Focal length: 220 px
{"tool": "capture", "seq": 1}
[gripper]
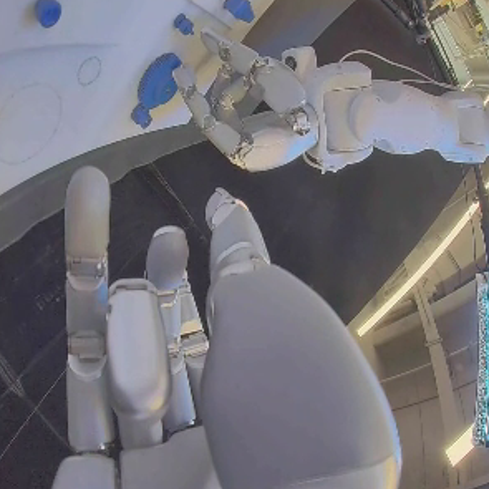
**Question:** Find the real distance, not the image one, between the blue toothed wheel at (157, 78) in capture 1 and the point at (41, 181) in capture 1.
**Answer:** approx. 6.2 inches

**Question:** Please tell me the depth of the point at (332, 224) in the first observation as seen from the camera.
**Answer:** approx. 38.3 inches

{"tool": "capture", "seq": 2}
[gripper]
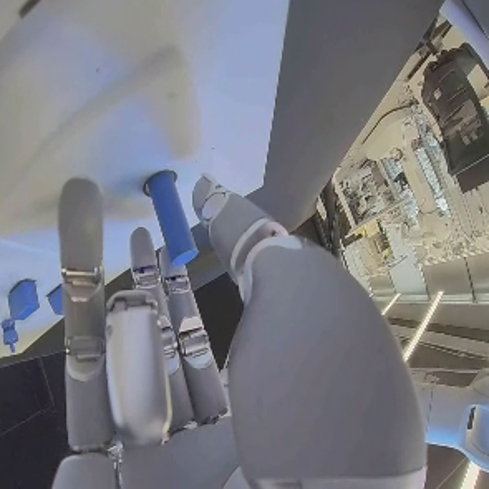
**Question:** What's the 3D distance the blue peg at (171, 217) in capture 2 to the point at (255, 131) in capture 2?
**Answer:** approx. 3.0 inches

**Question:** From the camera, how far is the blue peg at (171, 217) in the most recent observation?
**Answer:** approx. 4.6 inches

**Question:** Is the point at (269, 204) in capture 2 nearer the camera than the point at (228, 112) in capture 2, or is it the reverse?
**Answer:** the point at (228, 112) in capture 2

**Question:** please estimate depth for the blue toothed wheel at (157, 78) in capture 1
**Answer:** approx. 8.9 inches

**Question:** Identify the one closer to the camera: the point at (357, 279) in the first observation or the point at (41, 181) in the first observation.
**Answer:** the point at (41, 181) in the first observation

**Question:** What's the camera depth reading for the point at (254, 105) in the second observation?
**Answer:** approx. 5.0 inches

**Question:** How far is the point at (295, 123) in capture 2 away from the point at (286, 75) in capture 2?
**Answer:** approx. 2.2 inches

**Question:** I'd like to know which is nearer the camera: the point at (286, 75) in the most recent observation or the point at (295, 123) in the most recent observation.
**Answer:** the point at (286, 75) in the most recent observation

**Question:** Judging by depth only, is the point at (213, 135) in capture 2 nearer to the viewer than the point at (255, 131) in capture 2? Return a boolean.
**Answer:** true

